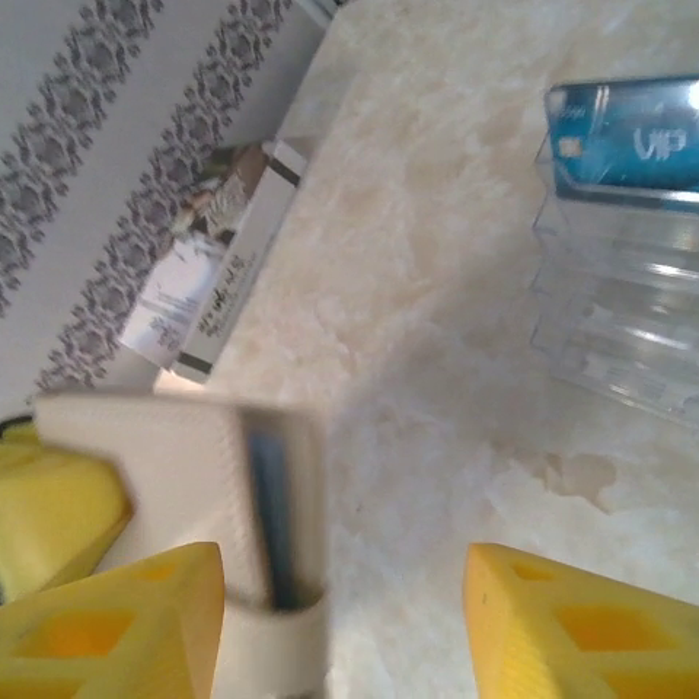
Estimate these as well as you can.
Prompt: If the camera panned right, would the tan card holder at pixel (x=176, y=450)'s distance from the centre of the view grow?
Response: yes

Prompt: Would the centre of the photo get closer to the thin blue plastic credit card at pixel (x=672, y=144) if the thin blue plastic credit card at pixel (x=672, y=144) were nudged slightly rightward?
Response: no

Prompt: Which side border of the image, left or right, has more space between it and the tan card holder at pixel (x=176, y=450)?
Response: right

